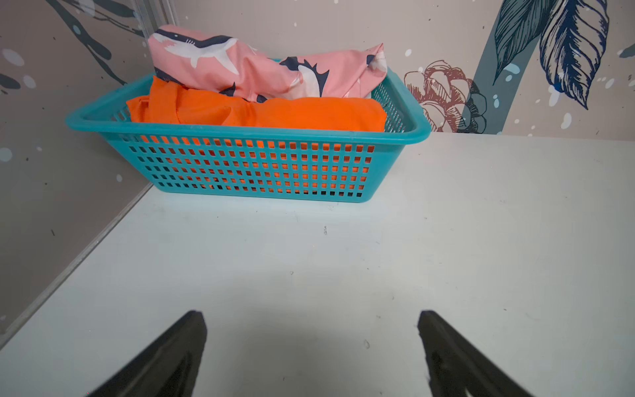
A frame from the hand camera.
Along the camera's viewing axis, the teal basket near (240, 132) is twenty centimetres out.
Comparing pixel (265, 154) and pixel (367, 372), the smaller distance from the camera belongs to pixel (367, 372).
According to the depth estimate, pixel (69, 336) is seventeen centimetres from the camera.
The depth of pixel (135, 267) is twenty-one centimetres.
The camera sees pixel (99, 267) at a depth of twenty-one centimetres.
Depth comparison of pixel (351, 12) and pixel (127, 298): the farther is pixel (351, 12).
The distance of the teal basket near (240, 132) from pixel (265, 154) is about four centimetres.
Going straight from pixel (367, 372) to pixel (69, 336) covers twenty-three centimetres.
